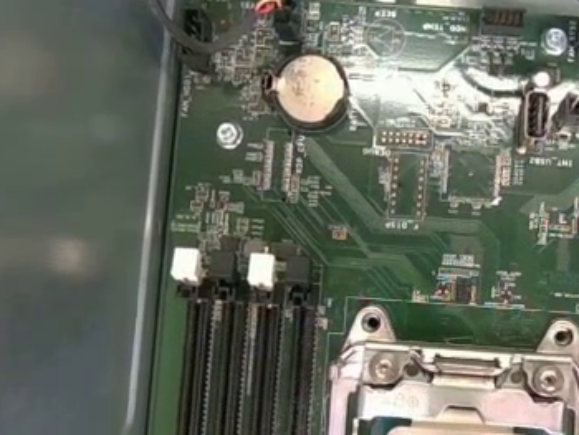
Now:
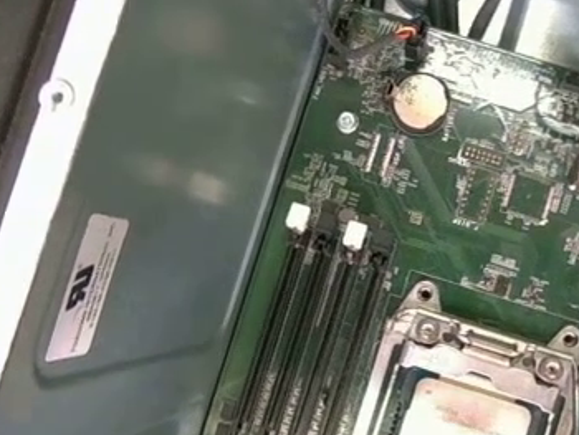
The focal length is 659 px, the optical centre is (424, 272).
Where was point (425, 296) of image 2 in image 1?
[373, 326]
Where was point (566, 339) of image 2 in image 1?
[558, 338]
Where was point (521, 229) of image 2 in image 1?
[472, 215]
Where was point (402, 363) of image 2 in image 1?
[362, 415]
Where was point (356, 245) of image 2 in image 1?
[266, 283]
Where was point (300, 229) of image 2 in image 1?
[192, 278]
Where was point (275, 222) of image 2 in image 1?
[167, 277]
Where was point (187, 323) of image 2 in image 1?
out of view
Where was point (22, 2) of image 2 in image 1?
out of view
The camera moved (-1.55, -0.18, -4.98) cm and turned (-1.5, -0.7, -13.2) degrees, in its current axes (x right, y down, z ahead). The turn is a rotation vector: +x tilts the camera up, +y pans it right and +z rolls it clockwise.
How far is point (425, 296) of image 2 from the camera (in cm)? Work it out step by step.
Same point in image 1: (373, 326)
Lens distortion: small
Corrected for the turn = (373, 326) rotated by (1.5, 0.7, 13.2) degrees = (372, 297)
Shift in x = 372 - 425 = -53 px
Pixels from centre = 372 - 424 = -52 px
Depth = (focal length × move right - pixels from centre × move ahead) / shift = (659 × (-1.55) - (-52) × (-4.98)) / (-53) = (-1021.45 - 258.96) / (-53) = -1280.41 / (-53) = 24.2 cm
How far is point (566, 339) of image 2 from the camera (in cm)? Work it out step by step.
Same point in image 1: (558, 338)
Lens distortion: small
Corrected for the turn = (558, 338) rotated by (1.5, 0.7, 13.2) degrees = (549, 351)
Shift in x = 549 - 566 = -17 px
Pixels from centre = 549 - 424 = 125 px
Depth = (focal length × move right - pixels from centre × move ahead) / shift = (659 × (-1.55) - 125 × (-4.98)) / (-17) = (-1021.45 - (-622.5)) / (-17) = -398.95 / (-17) = 23.5 cm
